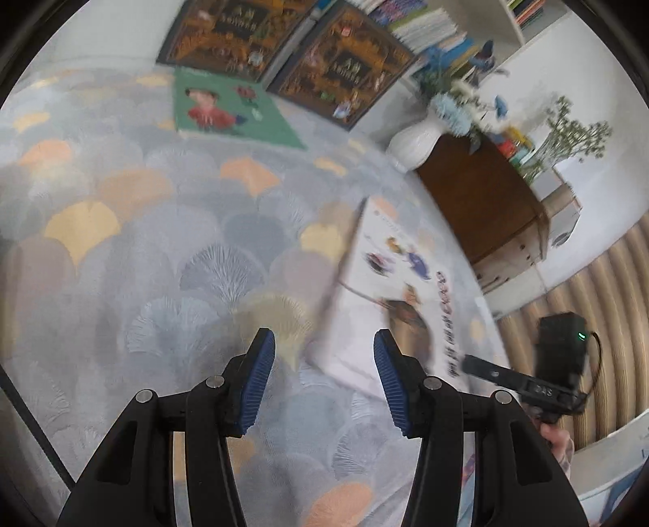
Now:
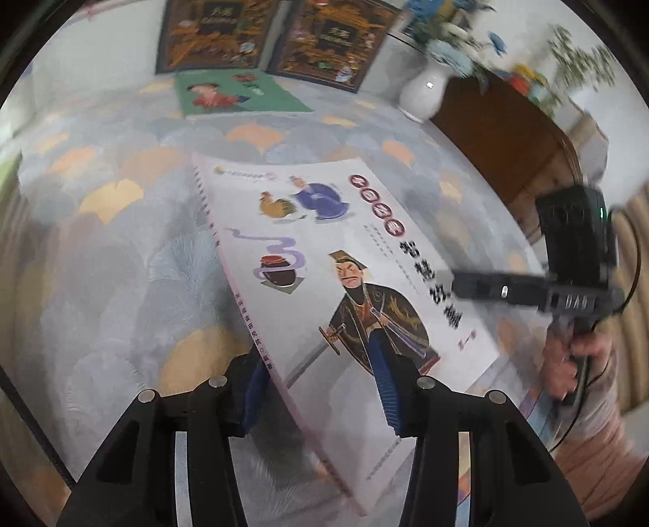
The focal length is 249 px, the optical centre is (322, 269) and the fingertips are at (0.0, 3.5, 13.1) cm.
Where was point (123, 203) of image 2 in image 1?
[95, 236]
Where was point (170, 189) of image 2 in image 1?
[152, 231]
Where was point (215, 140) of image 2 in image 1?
[207, 172]
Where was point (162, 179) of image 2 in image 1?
[144, 213]
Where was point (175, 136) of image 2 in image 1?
[164, 156]
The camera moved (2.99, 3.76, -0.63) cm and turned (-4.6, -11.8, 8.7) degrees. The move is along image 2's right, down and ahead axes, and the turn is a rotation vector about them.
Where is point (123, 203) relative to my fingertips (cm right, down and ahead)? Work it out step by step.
Same point in image 1: (95, 236)
Lens distortion: significant, but it mostly cancels in the depth
With the camera's turn undone = (95, 236) rotated by (4.6, 11.8, -8.7) degrees = (170, 248)
Parallax in x = 170 - 123 = 47 px
Pixels from centre = 170 - 322 = -152 px
Depth = (focal length * move right - pixels from centre * move ahead) / parallax = (249 * 2.99 - (-152) * (-0.63)) / 47 = (744.51 - 95.76) / 47 = 648.75 / 47 = 13.8 cm
Right of the camera ~ -15.0 cm
Down from the camera ~ -5.0 cm
From the fingertips = (right, down, depth) - fingertips = (-15.0, -5.0, 13.8) - (0.0, 3.5, 13.1) = (-15.0, -8.5, 0.7) cm
Between the fingers? no
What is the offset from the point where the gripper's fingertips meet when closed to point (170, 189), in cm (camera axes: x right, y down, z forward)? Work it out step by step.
Same point in image 1: (152, 231)
Lens distortion: too large to triangulate
Depth ~ 15.0 cm
Right of the camera ~ -11.0 cm
Down from the camera ~ -5.8 cm
From the fingertips = (right, down, depth) - fingertips = (-11.0, -5.8, 15.0) - (0.0, 3.5, 13.1) = (-11.0, -9.3, 1.9) cm
Between the fingers? no
